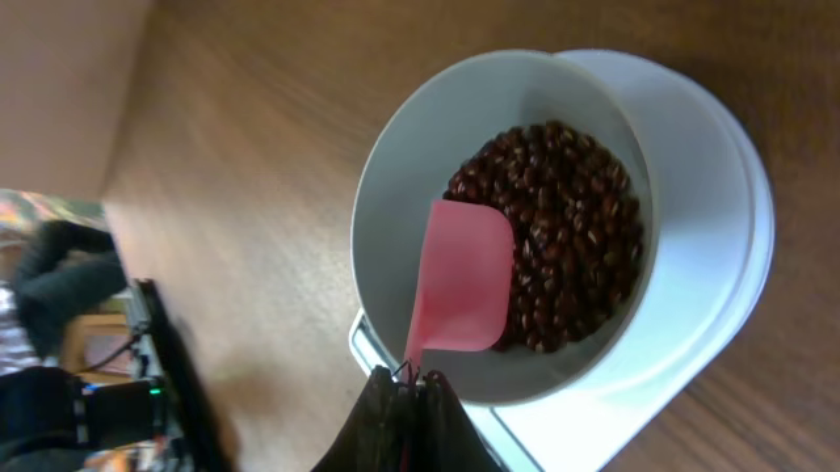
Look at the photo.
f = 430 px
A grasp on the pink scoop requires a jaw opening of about 26 millimeters.
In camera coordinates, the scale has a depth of 139 millimeters.
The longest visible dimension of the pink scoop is 42 millimeters.
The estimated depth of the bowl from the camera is 160 millimeters.
